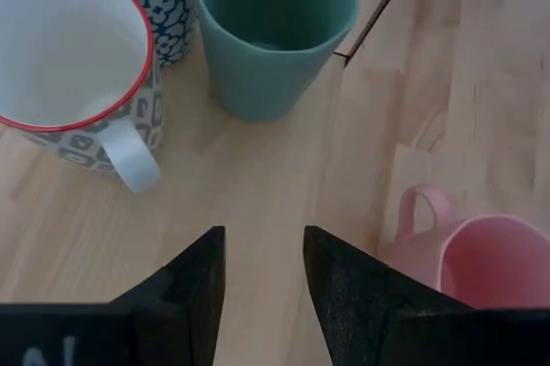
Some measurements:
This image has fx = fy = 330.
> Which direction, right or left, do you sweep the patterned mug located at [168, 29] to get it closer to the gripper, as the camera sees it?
right
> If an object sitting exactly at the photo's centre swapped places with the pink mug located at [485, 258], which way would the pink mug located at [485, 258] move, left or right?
left
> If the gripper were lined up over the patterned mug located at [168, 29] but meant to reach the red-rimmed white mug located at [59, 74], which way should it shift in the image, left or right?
left
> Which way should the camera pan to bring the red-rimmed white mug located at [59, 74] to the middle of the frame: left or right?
left
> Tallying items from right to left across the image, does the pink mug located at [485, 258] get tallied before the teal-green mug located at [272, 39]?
yes
